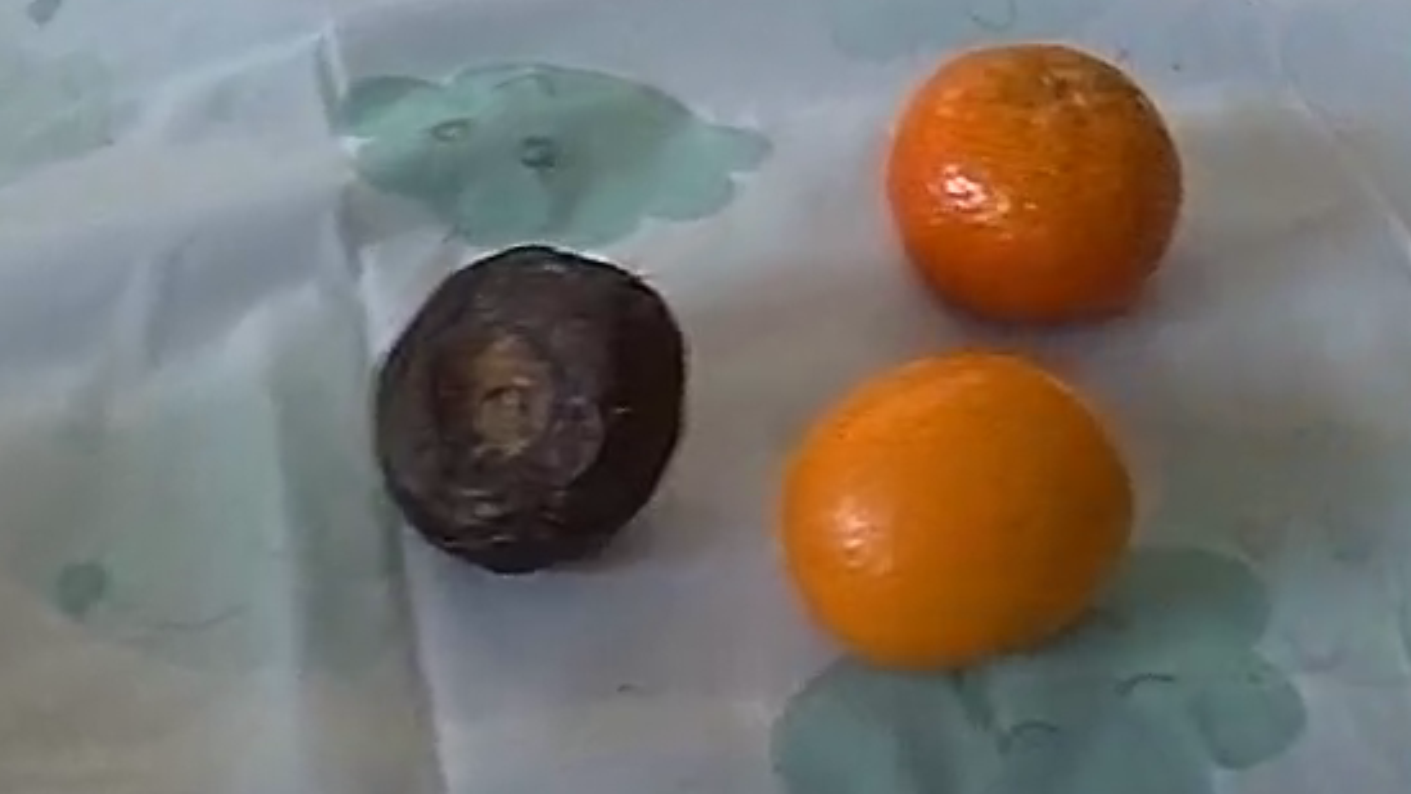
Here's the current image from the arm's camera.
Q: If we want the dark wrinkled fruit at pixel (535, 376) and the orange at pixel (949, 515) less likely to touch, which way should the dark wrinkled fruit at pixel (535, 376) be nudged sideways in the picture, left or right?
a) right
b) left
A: b)
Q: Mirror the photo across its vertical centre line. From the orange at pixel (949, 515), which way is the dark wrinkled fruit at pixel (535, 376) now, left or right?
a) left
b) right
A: b)
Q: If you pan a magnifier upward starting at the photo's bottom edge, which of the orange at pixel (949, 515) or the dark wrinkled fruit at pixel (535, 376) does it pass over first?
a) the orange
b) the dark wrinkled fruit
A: a)
